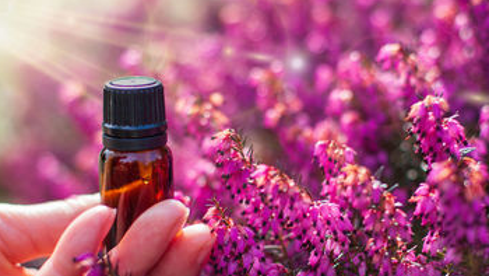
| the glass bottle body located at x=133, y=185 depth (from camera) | 33.2 cm |
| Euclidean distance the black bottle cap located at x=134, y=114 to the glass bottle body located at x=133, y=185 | 2.9 cm |
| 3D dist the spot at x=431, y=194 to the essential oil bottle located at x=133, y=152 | 10.3 cm |
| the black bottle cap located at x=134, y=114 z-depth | 31.6 cm |
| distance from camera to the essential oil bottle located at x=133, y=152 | 32.3 cm |
